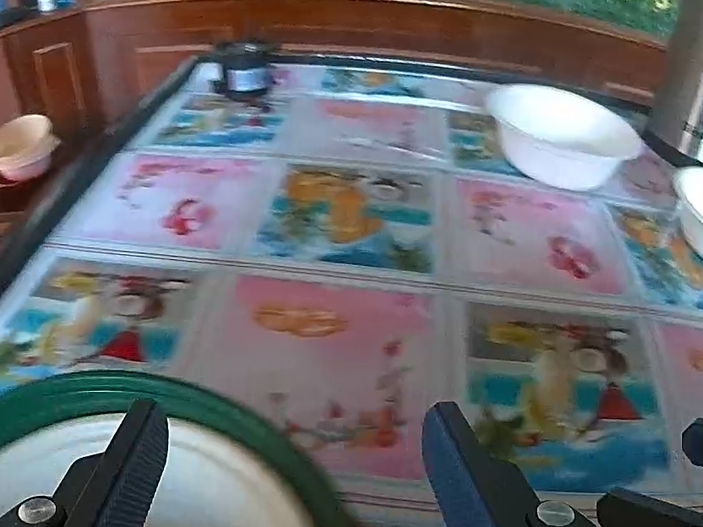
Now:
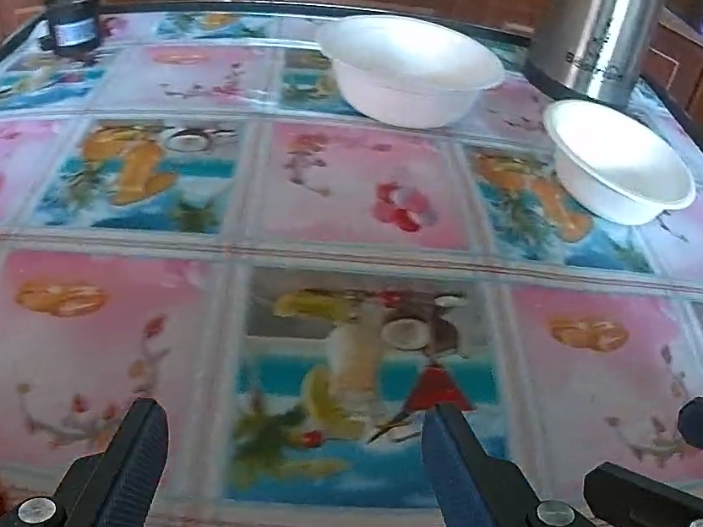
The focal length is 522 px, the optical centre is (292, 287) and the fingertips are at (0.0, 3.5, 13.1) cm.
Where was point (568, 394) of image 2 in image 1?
out of view
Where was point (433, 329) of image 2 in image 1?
[607, 357]
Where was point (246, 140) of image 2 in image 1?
[435, 193]
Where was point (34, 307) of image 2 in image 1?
[274, 327]
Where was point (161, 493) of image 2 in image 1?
[418, 484]
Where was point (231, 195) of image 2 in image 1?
[435, 240]
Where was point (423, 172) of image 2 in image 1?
[583, 228]
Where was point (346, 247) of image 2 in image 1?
[535, 289]
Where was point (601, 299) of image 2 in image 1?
out of view
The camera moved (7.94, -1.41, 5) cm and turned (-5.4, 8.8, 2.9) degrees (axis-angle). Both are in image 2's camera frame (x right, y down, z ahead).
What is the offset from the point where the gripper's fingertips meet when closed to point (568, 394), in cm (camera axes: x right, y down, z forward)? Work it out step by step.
Same point in image 1: out of view, so can't triangulate
Depth by eye ≈ 23.1 cm
Right of the camera ≈ 13.8 cm
Down from the camera ≈ 5.4 cm
From the fingertips = (right, down, depth) - fingertips = (13.8, 5.4, 23.1) - (0.0, 3.5, 13.1) = (13.8, 1.9, 10.0) cm
Is that point where the fingertips would close? no
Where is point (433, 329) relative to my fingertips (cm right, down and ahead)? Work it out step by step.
Same point in image 1: (607, 357)
Lens distortion: too large to triangulate
Depth by eye ≈ 25.4 cm
Right of the camera ≈ 7.0 cm
Down from the camera ≈ 2.1 cm
From the fingertips = (right, down, depth) - fingertips = (7.0, 2.1, 25.4) - (0.0, 3.5, 13.1) = (7.0, -1.4, 12.3) cm
Is that point where the fingertips would close? no
